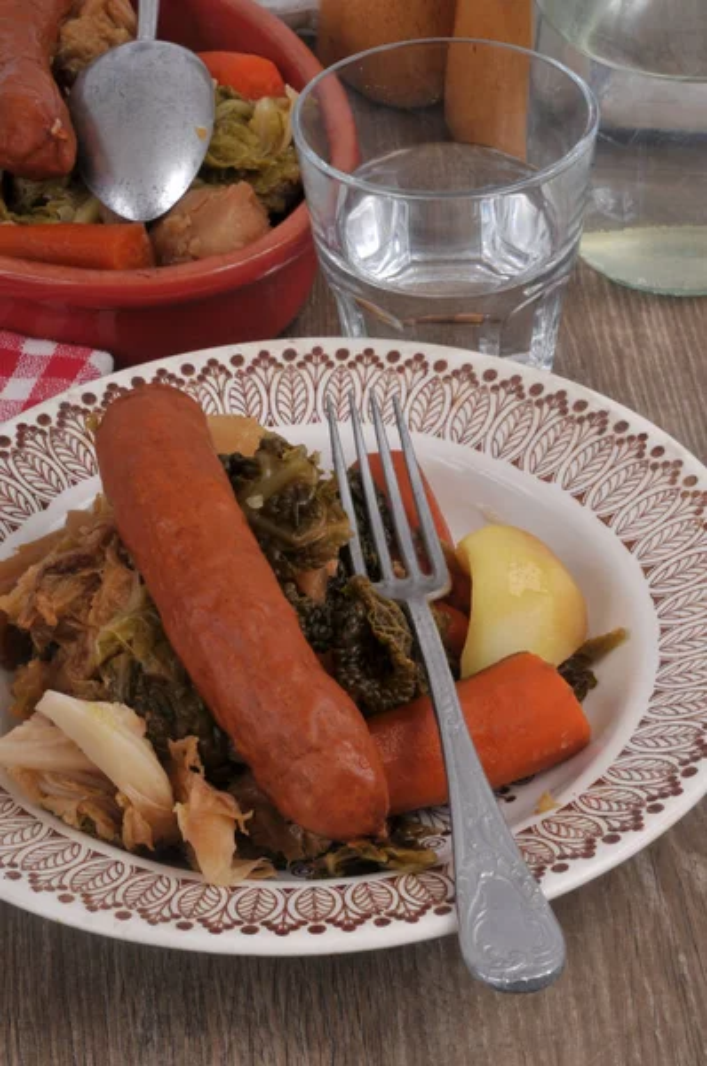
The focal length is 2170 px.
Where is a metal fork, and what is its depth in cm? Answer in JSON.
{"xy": [476, 818], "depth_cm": 53.7}
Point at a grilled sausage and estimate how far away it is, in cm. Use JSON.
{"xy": [235, 617], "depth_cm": 55.2}
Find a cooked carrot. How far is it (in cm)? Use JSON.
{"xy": [496, 725], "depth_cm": 57.9}
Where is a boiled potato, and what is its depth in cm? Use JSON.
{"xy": [517, 599], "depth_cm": 61.6}
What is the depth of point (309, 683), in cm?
54.3
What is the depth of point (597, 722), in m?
0.598
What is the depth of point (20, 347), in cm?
77.2
